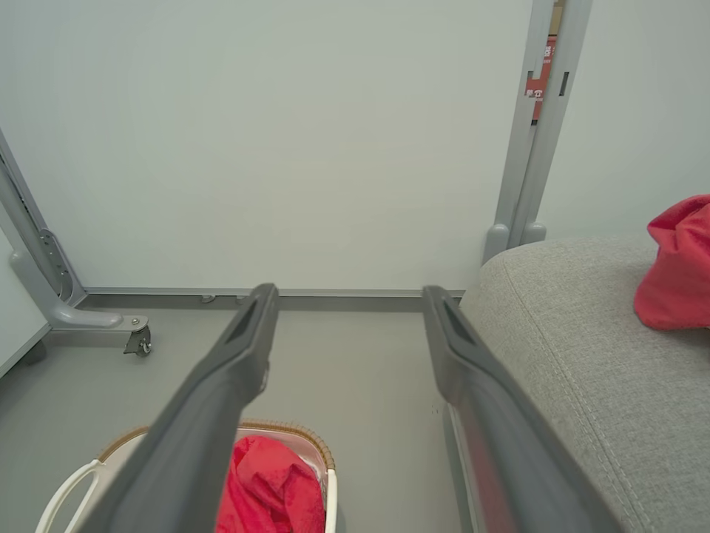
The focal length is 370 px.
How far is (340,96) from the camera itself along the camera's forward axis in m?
0.602

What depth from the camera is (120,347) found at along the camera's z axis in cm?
77.4

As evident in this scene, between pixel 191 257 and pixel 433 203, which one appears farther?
pixel 191 257

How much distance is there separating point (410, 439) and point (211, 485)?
583mm

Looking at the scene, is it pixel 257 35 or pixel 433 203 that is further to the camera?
pixel 433 203

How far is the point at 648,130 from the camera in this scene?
1.998 ft

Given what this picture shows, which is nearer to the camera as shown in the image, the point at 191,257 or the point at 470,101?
the point at 470,101

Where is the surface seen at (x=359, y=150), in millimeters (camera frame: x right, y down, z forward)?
(8, -206, 647)

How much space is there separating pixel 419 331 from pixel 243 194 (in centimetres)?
46.3

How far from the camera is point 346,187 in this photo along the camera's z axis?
0.683 m

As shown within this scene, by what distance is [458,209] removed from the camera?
698 millimetres

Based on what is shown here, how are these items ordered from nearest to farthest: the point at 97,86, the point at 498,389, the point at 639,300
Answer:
1. the point at 498,389
2. the point at 639,300
3. the point at 97,86

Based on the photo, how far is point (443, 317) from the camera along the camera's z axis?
0.313 ft

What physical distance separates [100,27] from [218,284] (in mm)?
515

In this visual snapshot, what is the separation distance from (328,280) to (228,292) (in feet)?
0.777

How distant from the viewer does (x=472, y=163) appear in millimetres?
652

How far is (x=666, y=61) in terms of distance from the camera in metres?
0.555

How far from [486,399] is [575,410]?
0.818ft

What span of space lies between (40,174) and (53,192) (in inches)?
1.59

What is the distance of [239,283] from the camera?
811 millimetres

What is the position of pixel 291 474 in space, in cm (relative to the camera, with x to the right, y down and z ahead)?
(-6.9, 22.6, 39.0)

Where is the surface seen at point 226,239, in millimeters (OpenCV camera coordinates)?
(-269, -57, 750)

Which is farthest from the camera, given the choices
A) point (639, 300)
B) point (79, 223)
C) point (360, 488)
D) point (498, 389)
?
point (79, 223)
